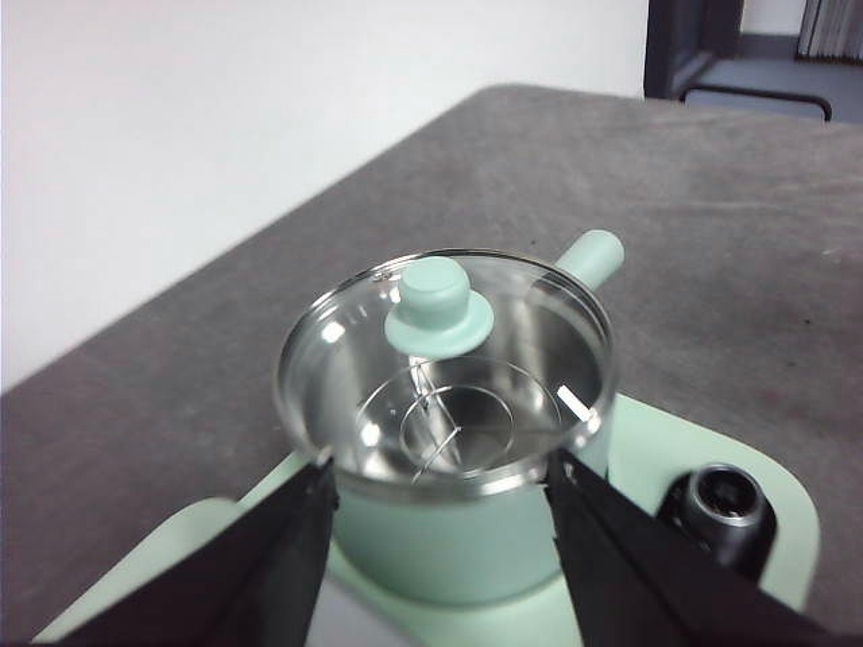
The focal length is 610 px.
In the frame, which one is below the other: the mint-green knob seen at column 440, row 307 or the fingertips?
The fingertips
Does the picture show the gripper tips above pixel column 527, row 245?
No
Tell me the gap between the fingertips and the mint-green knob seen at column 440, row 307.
About 13.7 cm
